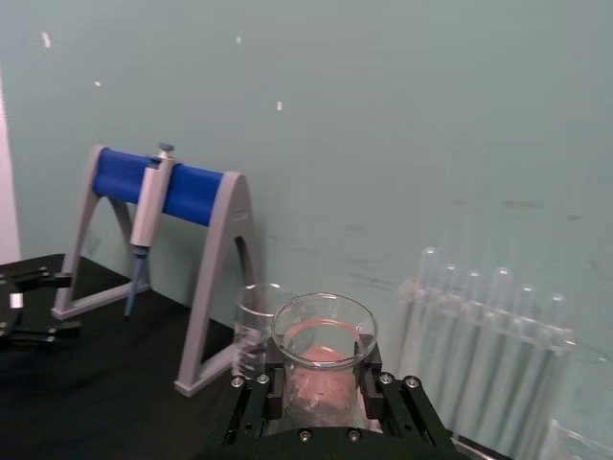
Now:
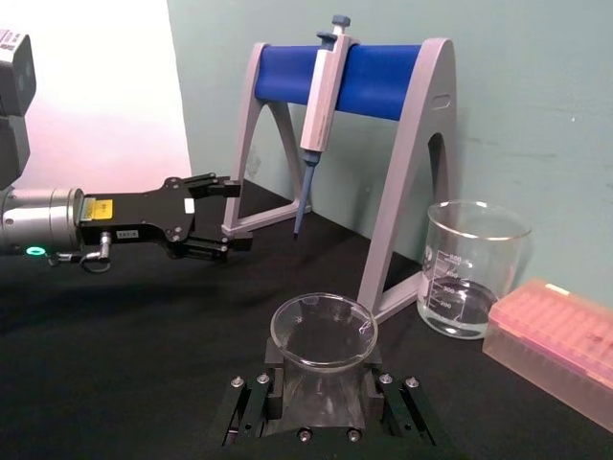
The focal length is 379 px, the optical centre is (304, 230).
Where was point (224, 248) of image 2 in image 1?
[51, 338]
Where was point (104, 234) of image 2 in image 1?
out of view
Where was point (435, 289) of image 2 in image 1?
[242, 357]
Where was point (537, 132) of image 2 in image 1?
[309, 235]
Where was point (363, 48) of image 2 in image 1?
[184, 168]
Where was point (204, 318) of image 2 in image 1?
[24, 408]
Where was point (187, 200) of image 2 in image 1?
[13, 295]
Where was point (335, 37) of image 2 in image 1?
[160, 160]
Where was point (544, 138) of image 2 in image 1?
[313, 240]
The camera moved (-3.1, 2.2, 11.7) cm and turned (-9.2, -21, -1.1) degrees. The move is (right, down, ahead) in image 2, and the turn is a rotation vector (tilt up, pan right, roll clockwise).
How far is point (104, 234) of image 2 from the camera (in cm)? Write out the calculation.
Match in image 1: out of view, so can't triangulate
Estimated depth ≈ 32.5 cm
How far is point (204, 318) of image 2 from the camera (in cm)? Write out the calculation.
Match in image 1: (24, 408)
Lens distortion: small
Without the rotation = (24, 408) rotated by (9.2, 21, 1.1) degrees = (206, 313)
Parallax in y = 313 - 318 = -5 px, too small to triangulate
Estimated depth ≈ 40.4 cm
